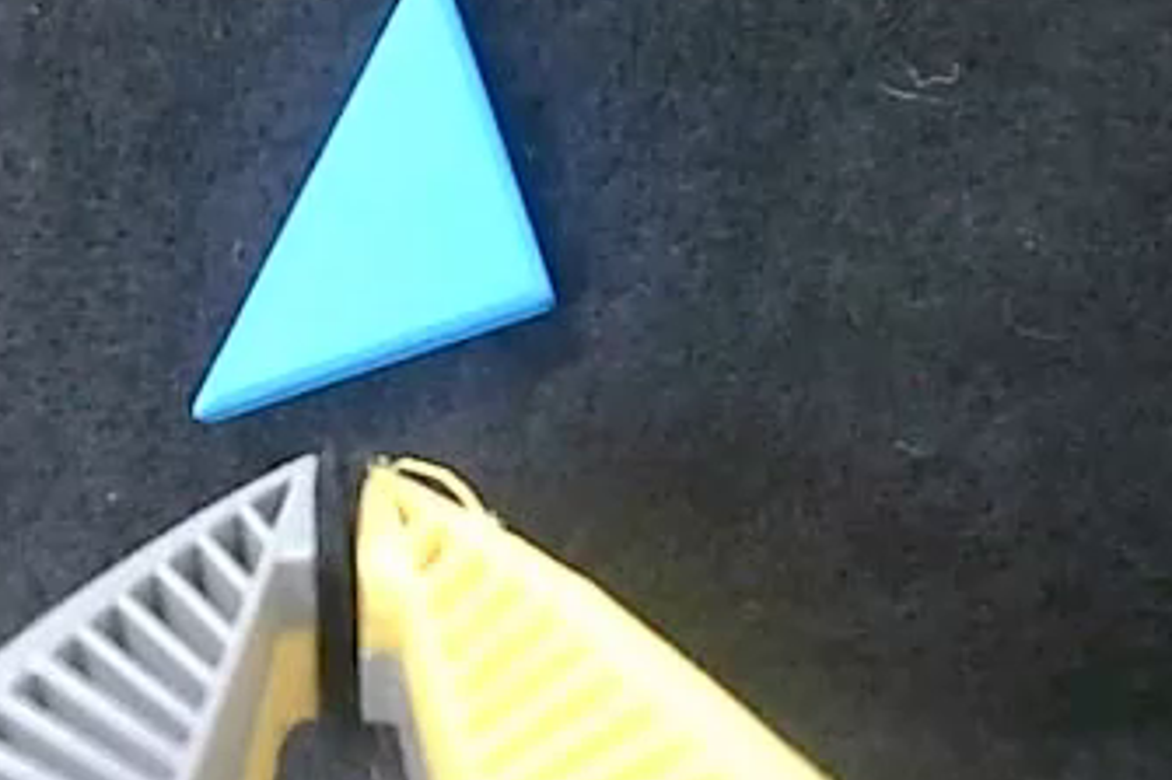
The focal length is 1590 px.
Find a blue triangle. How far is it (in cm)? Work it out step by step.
Pixel: (390, 218)
Edges: (302, 179), (552, 306)
Span in the image = √((552 - 302)² + (306 - 179)²) = 280 px
Actual span ≈ 2.5 cm
Depth = focal length × actual span / span in the image = 1590 × 2.5 / 280 = 14.2 cm
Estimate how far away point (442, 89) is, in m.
0.142
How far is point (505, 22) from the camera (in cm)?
14.8
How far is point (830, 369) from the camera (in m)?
0.138
